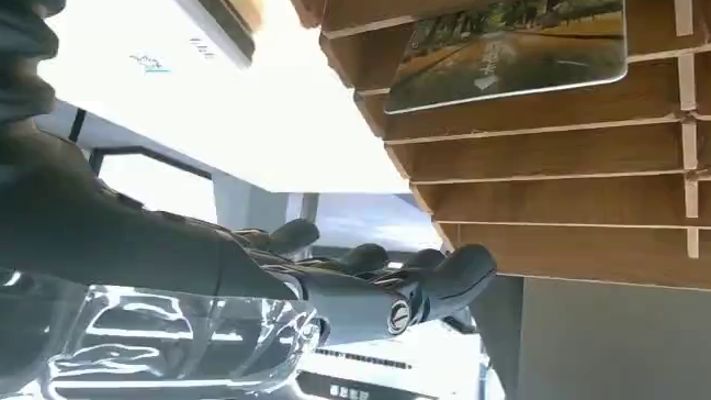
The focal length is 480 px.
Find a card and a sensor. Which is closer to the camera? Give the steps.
Card: at (507, 42), depth ≈ 10.7 cm
Sensor: at (155, 37), depth ≈ 27.2 cm
Depths: 10.7 < 27.2
Answer: card
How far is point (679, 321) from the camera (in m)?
0.305
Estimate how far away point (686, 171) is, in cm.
14.1
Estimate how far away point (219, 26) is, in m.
0.265
